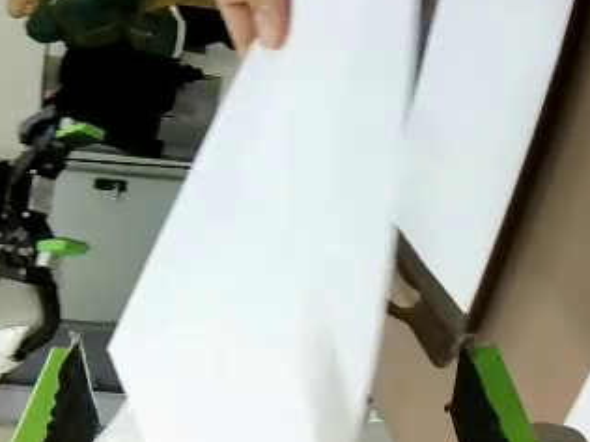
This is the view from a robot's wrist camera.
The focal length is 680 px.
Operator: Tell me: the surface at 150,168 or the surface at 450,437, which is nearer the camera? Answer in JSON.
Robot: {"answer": "surface at 450,437"}
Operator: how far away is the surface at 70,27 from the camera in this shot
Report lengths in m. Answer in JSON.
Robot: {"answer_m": 3.256}
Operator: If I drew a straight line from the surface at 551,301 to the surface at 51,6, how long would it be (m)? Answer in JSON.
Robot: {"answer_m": 3.306}
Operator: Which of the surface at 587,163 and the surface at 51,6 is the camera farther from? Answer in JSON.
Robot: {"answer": "surface at 51,6"}
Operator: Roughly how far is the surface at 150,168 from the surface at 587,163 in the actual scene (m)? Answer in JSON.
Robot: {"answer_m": 4.380}
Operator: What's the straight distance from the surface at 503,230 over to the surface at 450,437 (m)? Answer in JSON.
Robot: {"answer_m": 0.213}
